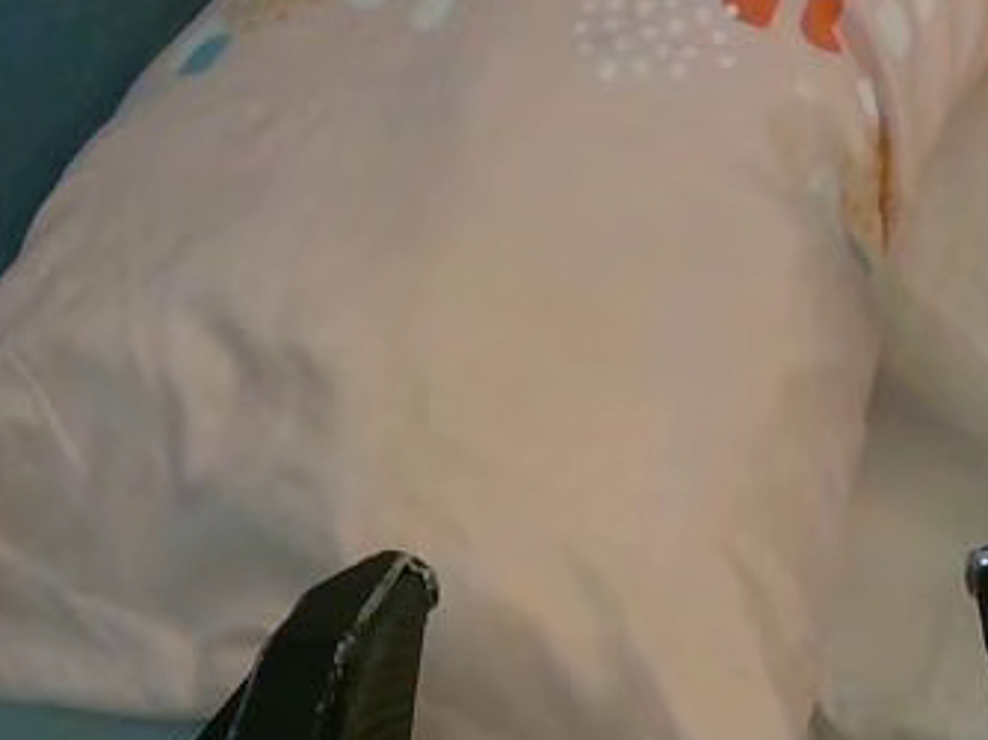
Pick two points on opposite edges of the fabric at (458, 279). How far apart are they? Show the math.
Real span ~ 33.4 cm
Edge pixels: (69, 178), (867, 387)
Span in the image = sqrt((867 - 69)**2 + (387 - 178)**2) = 825 px
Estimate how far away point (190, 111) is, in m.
0.490
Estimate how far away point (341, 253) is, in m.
0.427
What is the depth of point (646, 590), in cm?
38.4
